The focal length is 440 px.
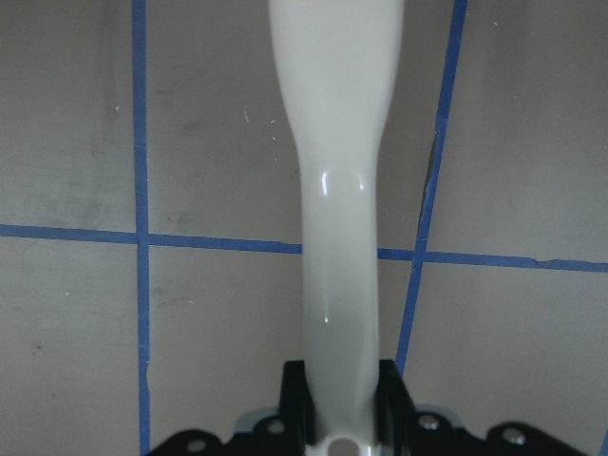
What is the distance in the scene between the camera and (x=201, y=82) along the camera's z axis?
0.34 metres

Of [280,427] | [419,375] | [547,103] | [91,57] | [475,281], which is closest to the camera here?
[280,427]

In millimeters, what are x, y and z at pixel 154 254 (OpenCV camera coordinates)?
(-128, 21, 375)

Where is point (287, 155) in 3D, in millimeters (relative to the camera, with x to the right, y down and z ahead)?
(-14, -60, 356)

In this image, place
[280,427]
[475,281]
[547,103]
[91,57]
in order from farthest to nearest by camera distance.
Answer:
[475,281]
[547,103]
[91,57]
[280,427]

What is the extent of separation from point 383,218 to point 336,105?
0.26 meters

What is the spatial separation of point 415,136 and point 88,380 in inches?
14.38

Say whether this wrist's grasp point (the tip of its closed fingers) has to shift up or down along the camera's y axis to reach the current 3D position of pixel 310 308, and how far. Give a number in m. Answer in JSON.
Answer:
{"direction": "up", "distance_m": 0.034}

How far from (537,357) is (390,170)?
240mm

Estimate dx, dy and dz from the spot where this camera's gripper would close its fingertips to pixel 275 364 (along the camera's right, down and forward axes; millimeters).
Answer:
(-41, 69, 253)

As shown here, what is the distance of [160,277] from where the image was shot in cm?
38.2

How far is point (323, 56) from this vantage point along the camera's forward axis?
0.390ft

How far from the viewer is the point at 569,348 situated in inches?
16.74

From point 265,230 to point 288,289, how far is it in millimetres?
58

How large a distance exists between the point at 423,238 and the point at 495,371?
0.16 meters

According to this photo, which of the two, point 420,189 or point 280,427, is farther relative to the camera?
point 420,189

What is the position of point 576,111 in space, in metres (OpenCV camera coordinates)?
(0.220, -0.096, 0.356)

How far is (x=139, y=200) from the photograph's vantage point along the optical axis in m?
0.36

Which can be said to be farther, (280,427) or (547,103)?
(547,103)

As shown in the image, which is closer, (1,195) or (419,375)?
(1,195)

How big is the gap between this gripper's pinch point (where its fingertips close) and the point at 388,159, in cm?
23.7

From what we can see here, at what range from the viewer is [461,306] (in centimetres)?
40.5

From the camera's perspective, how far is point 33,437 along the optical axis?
42.5 cm

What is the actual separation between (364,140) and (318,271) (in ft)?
0.13

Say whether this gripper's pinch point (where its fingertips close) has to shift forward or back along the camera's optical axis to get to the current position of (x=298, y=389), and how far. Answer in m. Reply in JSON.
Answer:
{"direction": "back", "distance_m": 0.023}

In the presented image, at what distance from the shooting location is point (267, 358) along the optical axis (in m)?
0.41

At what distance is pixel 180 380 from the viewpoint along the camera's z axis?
0.41 m
